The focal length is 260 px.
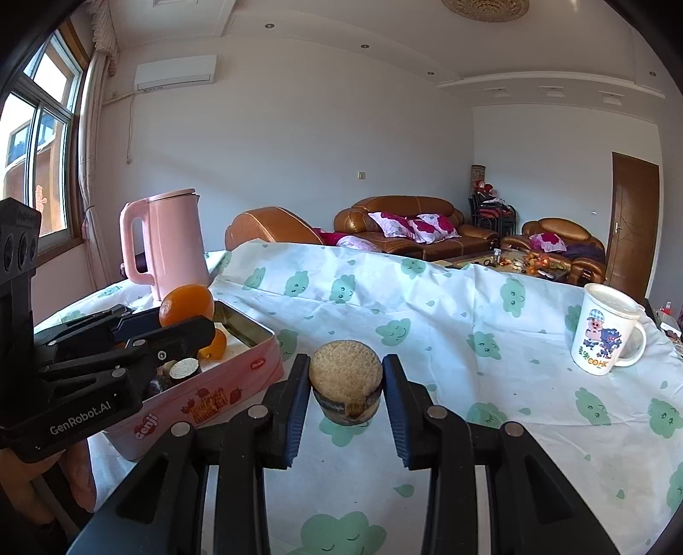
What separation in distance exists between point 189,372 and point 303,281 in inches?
11.59

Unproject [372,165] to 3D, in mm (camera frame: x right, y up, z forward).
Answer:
(332, 1552, 2882)

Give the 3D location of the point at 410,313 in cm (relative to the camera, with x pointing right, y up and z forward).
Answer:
(9.5, -2.7, 37.0)

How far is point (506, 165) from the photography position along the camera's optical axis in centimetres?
337.0

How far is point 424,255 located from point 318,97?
2053 mm

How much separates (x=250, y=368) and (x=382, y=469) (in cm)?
14.4

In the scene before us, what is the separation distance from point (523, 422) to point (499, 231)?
396.8 centimetres

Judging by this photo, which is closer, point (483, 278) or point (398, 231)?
point (483, 278)

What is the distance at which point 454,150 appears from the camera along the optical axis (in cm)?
353.7

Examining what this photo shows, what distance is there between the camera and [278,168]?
2.33 meters

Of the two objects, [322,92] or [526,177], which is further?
[526,177]

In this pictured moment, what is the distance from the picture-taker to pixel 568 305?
0.30m

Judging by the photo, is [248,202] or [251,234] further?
[248,202]

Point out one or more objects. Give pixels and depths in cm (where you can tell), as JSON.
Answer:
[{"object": "tin", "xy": [239, 376], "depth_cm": 21.5}, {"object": "white cartoon mug", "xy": [606, 335]}]

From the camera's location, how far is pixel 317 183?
261.2cm

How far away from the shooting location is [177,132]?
1673 mm

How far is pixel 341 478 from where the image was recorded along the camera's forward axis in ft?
0.50

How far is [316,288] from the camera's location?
459 millimetres
